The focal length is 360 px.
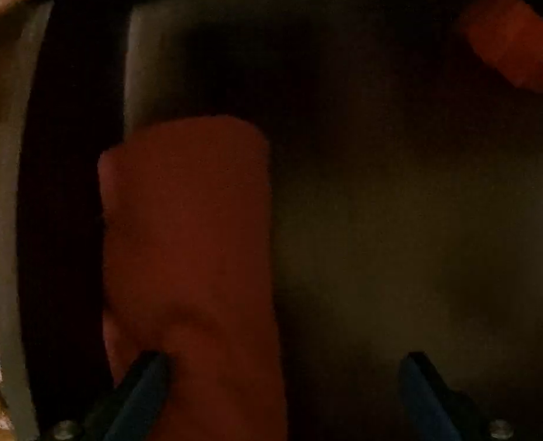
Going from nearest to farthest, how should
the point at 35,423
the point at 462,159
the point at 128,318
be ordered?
the point at 35,423, the point at 128,318, the point at 462,159

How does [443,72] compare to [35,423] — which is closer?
[35,423]

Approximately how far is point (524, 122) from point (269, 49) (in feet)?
0.454

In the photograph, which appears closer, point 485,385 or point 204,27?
point 485,385

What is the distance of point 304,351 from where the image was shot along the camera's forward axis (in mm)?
138

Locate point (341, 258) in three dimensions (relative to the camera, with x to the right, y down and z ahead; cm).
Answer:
(2.9, 1.5, 14.3)

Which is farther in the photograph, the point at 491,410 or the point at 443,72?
the point at 443,72

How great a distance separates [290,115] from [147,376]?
12.3cm

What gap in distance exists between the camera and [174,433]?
0.095 meters

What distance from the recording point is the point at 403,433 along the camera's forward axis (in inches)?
4.98

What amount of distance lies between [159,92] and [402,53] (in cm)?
12.5

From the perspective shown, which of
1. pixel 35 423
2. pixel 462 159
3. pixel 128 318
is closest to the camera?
pixel 35 423

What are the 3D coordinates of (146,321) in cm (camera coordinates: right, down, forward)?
(-4.3, 3.4, 11.3)

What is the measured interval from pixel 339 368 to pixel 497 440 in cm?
8.5

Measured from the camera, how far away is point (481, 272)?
0.448 feet

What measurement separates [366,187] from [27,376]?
143 mm

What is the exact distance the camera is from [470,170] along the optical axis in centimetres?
14.6

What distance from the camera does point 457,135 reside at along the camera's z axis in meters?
0.150

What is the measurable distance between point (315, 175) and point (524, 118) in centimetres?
12.0

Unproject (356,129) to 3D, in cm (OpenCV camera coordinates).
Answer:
(3.8, -4.2, 15.4)

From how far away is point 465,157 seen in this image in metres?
0.148

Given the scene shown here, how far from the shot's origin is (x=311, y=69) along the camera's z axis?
0.163 metres

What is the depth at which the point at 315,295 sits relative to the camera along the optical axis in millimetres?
142
